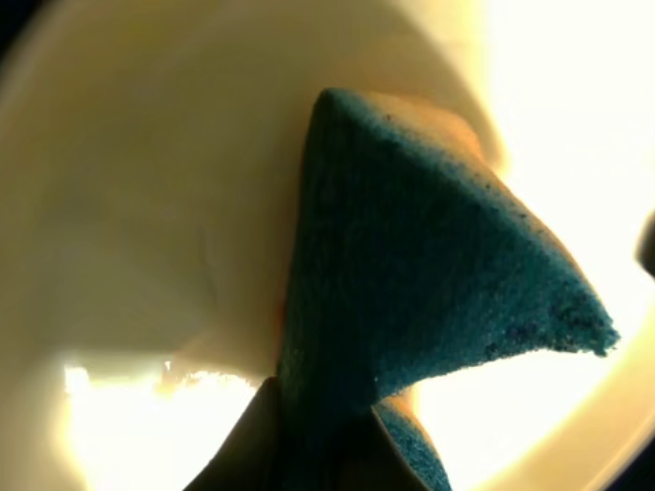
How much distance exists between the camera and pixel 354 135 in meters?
0.076

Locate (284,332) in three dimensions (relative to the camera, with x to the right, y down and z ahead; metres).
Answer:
(-0.009, 0.018, 0.090)

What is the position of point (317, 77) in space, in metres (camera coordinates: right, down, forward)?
(-0.002, -0.032, 0.085)

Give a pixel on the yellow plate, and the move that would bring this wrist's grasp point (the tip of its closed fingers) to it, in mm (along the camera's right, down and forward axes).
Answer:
[115,205], offset (-35, -42, -13)

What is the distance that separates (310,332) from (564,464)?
4.87 inches

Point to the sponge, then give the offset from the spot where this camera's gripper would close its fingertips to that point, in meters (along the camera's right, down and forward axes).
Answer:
[414,274], offset (0.020, -0.029, -0.020)

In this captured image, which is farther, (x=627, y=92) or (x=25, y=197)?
(x=627, y=92)

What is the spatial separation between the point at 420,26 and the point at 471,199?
3.8cm

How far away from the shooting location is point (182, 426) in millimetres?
103

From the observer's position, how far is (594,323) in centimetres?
9.2

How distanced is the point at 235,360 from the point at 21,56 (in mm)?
71

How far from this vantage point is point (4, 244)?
3.02 inches

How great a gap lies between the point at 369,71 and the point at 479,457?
0.123 m

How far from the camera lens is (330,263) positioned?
0.076 metres

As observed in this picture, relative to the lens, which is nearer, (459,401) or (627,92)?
(627,92)

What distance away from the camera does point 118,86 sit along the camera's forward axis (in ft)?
0.243

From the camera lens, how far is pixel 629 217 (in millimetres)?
129

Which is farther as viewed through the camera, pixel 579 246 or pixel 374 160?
pixel 579 246

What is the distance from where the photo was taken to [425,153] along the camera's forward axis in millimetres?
76
